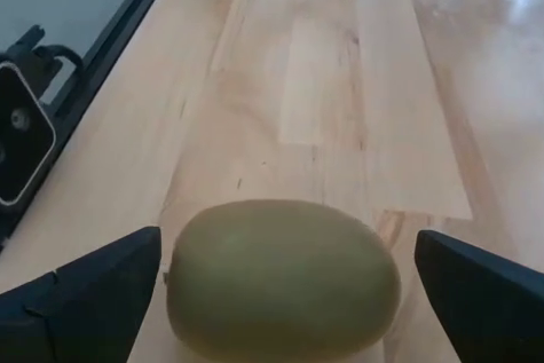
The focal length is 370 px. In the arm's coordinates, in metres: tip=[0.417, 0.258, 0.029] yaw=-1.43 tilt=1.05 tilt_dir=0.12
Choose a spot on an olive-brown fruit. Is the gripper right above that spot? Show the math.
Olive-brown fruit: pixel (283, 279)
Spot straight below the gripper: (295, 243)
Error right in the image ≈ -0.004 m
Error up in the image ≈ -0.015 m
Image right, in the arm's axes = (cos(yaw), sin(yaw)) = (cos(-1.43), sin(-1.43)) = (0.140, -0.990)
Image up, in the arm's axes = (-sin(yaw), cos(yaw)) = (0.990, 0.140)
Move = error right · image right + error up · image up = -0.004 · (0.140, -0.990) + (-0.015) · (0.990, 0.140) = (-0.015, 0.002) m
Target = tip + move = (0.417, 0.258) + (-0.015, 0.002) = (0.402, 0.260) m
Length of the move = √((-0.015)² + 0.002²) = 0.015 m
Lined up (within 0.02 m)? 0.015 < 0.02, so yes
